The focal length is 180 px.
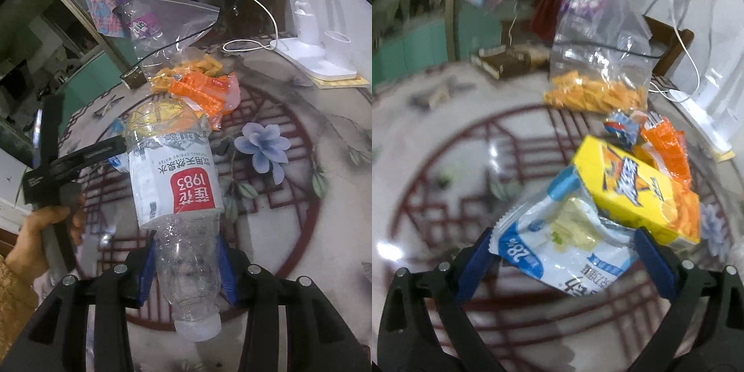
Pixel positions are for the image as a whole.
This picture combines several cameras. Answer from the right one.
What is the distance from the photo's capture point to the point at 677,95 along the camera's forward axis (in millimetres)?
315

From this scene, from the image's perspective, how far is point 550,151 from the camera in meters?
0.180

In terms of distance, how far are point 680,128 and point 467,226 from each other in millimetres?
366

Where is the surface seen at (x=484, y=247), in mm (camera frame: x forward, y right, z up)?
(92, -43, -36)

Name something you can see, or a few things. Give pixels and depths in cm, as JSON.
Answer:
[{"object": "desk", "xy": [425, 172], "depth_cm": 14.2}, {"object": "small blue-and-white wrapper", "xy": [621, 127], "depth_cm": 17.2}, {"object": "crumpled white-and-blue plastic snack wrapper", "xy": [565, 243], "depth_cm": 10.5}, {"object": "crinkled orange plastic wrapper", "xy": [668, 146], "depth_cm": 14.0}]

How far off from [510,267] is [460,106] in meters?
0.208

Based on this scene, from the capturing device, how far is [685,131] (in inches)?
10.44

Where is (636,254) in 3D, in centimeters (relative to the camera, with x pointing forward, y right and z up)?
(10.8, 5.4, -4.9)

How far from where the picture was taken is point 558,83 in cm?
20.2

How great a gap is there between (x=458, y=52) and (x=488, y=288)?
36.52 inches

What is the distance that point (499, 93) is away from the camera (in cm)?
21.8

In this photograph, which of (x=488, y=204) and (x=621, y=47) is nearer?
(x=488, y=204)

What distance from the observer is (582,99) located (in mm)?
205

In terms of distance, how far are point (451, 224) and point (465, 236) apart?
17 mm

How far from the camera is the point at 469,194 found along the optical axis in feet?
0.465

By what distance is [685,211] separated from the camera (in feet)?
0.373

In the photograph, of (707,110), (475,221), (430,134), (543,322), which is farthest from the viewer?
(707,110)

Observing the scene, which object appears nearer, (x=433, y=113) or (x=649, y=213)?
(x=649, y=213)
